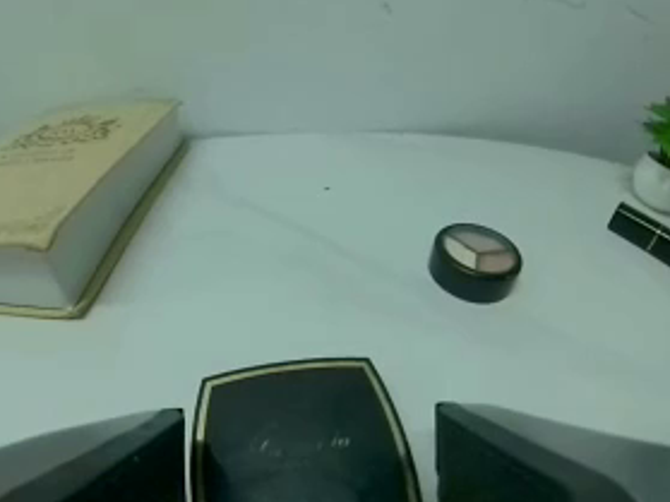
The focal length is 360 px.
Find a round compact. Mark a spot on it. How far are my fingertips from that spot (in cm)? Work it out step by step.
Where the fingertips would meet: pixel (342, 406), depth ≈ 11.0 cm
Round compact: pixel (474, 260), depth ≈ 18.1 cm
Forward = object depth - fingertip depth = 18.1 - 11.0 = 7.1 cm
Right of the fingertips ≈ 7.4 cm
Down from the fingertips ≈ -4.3 cm
Distance = sqrt(forward^2 + right^2 + down^2) = sqrt(7.1^2 + 7.4^2 + (-4.3)^2) = 11.1 cm
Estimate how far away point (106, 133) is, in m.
0.237
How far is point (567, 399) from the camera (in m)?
0.133
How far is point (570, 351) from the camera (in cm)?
15.4
